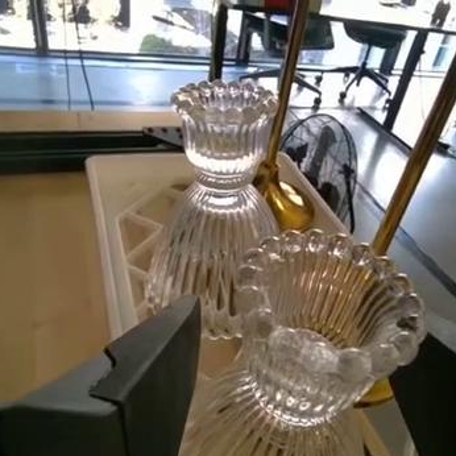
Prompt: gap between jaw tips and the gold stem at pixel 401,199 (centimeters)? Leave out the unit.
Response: 6.4

